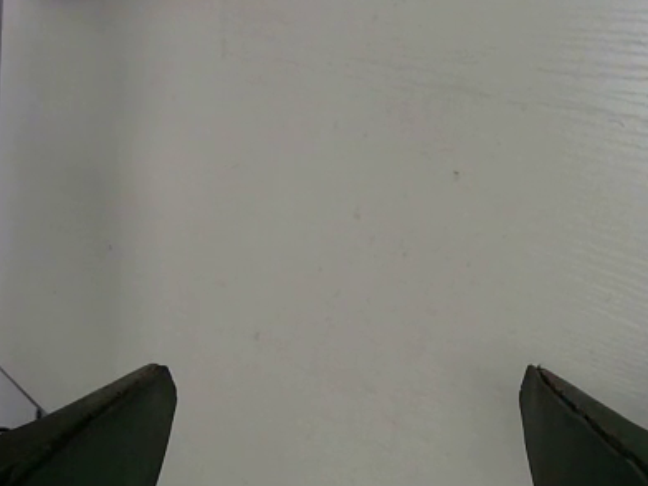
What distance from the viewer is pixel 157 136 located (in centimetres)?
52.0

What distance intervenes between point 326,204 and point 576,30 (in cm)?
16.9

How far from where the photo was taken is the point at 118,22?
1.825 feet

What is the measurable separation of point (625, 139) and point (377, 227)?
0.142 metres

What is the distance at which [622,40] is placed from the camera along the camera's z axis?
275 mm

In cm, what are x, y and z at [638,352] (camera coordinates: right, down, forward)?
(13.7, 4.7, 26.8)

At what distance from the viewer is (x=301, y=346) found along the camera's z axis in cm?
41.3

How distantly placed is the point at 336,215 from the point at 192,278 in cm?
15.4

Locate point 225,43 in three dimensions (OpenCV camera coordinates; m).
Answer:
(-0.066, -0.134, 0.461)

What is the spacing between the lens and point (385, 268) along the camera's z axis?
1.197ft

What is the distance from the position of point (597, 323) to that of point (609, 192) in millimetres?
58

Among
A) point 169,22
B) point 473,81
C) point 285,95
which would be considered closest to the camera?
point 473,81

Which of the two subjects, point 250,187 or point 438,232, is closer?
point 438,232

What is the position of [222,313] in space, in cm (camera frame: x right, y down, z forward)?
(-7.2, 5.1, 47.0)

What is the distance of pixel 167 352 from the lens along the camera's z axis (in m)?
0.521

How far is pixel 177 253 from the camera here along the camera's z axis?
50.6 cm

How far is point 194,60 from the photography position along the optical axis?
0.485m

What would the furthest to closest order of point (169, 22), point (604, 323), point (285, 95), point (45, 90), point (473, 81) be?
point (45, 90), point (169, 22), point (285, 95), point (473, 81), point (604, 323)

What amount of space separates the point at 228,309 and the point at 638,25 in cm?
31.0

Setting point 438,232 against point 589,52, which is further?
point 438,232

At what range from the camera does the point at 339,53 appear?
38.8 centimetres

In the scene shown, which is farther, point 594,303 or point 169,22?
point 169,22
